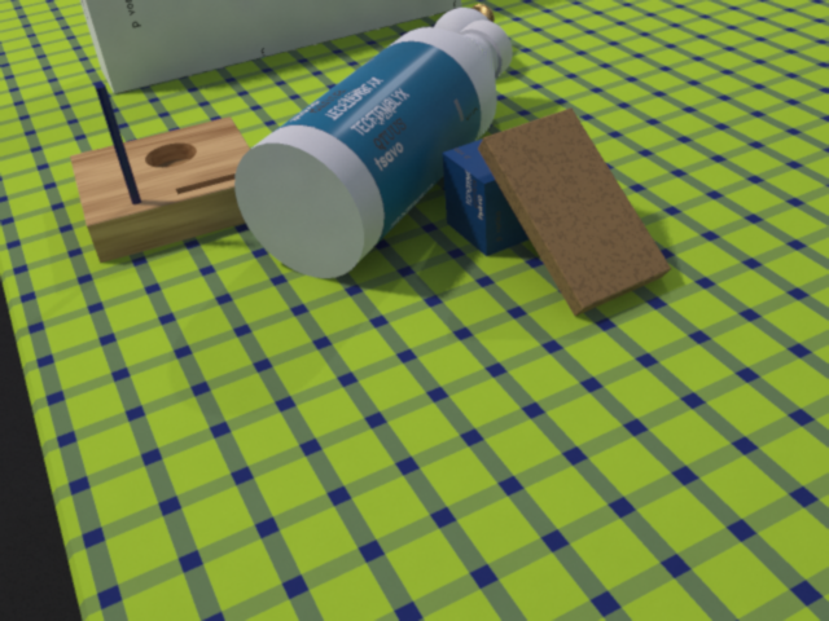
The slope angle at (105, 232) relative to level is 90°.
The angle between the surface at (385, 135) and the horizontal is 47°.
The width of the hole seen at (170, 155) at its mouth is 24mm.
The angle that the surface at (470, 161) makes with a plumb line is 90°.
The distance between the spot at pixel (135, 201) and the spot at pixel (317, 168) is 101mm.
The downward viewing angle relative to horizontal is 38°.
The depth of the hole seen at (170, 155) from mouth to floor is 9mm.
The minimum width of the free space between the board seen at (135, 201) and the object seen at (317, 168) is 13mm.
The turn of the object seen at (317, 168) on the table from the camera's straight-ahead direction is 32°.
